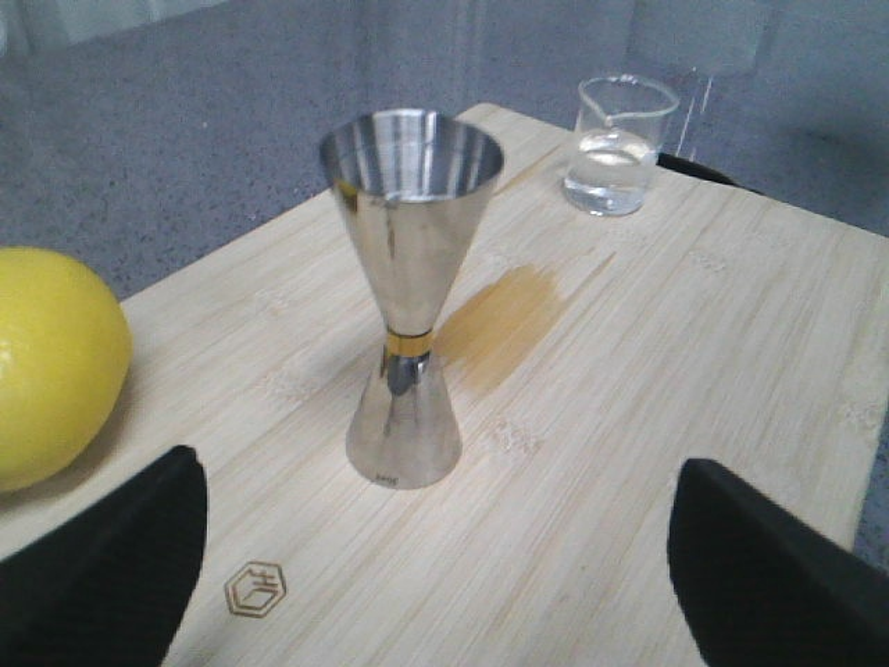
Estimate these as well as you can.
Is the wooden board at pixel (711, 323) leftwards compared to the claw? Yes or no?
Answer:
no
Does the direction the gripper faces take it within 0.8 in of the jigger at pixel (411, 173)? Yes or no?
Answer:
no
The lemon closer than 3 in to the fingertips? Yes or no?
Answer:
no
what's the forward distance to the wooden board from the fingertips along the gripper's axis
[inches] Roughly is fine.
Answer:
7
